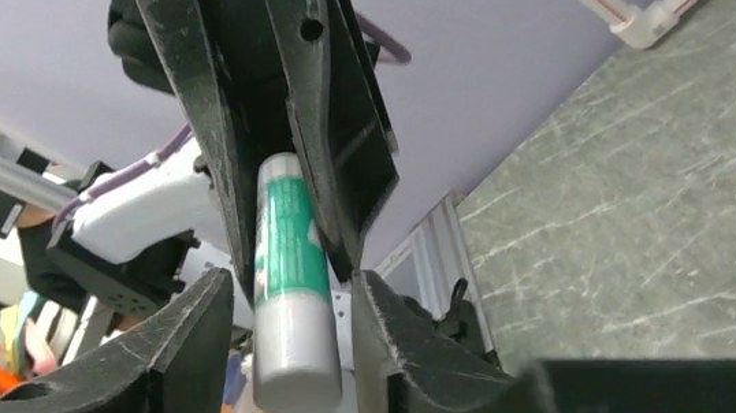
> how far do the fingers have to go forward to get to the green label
roughly 6mm
